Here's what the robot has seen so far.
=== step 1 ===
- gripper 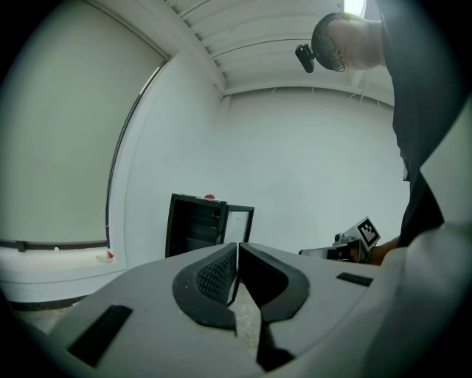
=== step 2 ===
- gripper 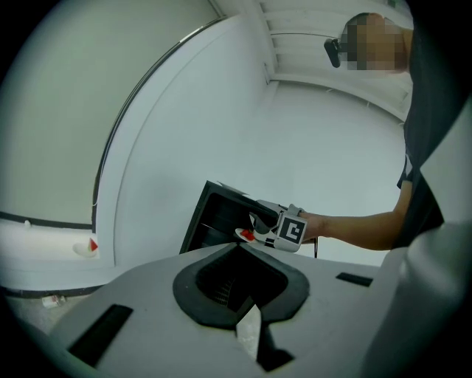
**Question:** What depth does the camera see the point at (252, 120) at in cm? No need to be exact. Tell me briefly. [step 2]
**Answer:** About 121 cm.

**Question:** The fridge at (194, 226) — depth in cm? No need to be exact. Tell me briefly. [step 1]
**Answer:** Somewhere near 90 cm.

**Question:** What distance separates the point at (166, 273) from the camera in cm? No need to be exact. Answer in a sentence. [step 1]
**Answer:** That's 5 cm.

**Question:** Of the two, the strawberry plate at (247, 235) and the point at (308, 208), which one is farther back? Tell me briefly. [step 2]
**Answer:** Probably the point at (308, 208).

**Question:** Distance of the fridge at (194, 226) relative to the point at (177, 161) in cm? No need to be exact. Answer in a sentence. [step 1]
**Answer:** It comes to 69 cm.

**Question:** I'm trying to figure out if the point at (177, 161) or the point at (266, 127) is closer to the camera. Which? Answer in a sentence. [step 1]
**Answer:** The point at (177, 161) is in front.

